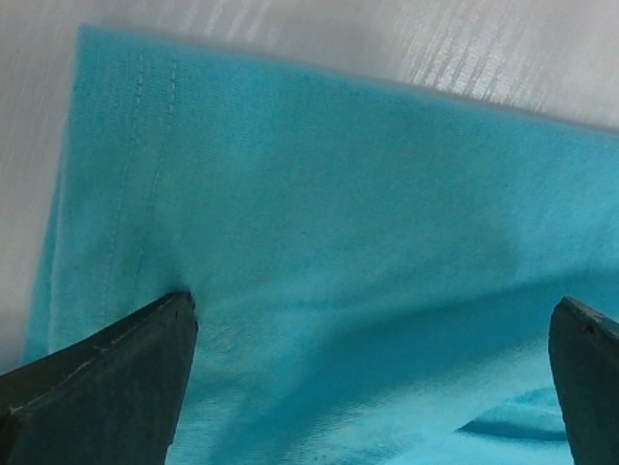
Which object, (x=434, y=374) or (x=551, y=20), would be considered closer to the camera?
(x=551, y=20)

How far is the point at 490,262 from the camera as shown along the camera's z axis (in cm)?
16.3

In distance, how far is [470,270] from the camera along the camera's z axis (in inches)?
6.44

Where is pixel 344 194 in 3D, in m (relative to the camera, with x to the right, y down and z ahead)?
(0.009, -0.009, 0.149)

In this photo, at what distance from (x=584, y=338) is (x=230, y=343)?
88mm

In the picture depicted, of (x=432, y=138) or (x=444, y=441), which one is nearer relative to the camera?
(x=432, y=138)

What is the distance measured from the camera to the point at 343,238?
154 mm

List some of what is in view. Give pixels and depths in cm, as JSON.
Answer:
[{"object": "hem", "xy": [138, 135], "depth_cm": 13.7}]

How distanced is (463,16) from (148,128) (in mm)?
74

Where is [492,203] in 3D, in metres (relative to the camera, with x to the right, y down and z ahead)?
(0.048, -0.008, 0.156)

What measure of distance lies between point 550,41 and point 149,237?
0.344 ft

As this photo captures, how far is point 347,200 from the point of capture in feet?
0.49

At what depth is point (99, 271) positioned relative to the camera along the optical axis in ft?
0.49

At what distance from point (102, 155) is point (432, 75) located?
76 millimetres

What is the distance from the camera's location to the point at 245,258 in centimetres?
15.3

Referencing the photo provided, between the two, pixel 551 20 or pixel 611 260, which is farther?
pixel 611 260

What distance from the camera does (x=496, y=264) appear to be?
0.16m

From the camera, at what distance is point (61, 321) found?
15.3 centimetres
